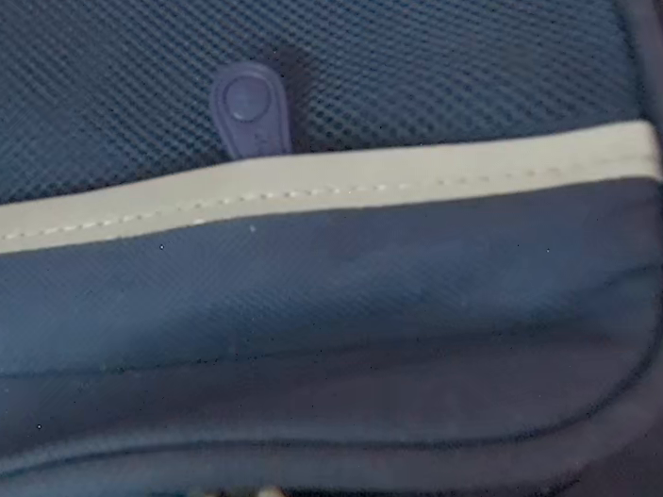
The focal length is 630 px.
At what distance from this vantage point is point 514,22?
0.111 meters

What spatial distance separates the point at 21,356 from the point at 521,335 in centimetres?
7.6

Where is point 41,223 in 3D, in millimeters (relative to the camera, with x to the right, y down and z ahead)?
(-48, -4, 98)

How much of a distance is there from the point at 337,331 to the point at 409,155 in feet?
0.092

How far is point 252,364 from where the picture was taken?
96 millimetres

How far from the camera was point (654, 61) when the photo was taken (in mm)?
111

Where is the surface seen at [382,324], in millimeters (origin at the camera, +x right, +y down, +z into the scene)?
(6, 10, 98)

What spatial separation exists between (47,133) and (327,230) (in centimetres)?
5.2

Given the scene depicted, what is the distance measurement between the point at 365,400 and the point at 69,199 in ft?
0.181

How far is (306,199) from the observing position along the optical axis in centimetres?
9.9

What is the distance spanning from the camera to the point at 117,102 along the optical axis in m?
0.105

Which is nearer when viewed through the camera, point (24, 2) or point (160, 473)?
point (160, 473)

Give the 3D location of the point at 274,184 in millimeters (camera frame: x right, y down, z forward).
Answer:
(-10, -10, 100)

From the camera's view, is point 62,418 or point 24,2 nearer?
point 62,418

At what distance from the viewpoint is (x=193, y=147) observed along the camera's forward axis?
0.102 meters

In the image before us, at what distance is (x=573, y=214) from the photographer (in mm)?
100

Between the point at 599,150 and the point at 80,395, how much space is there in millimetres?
86

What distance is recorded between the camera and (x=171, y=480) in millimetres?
84

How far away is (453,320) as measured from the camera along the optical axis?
98 mm
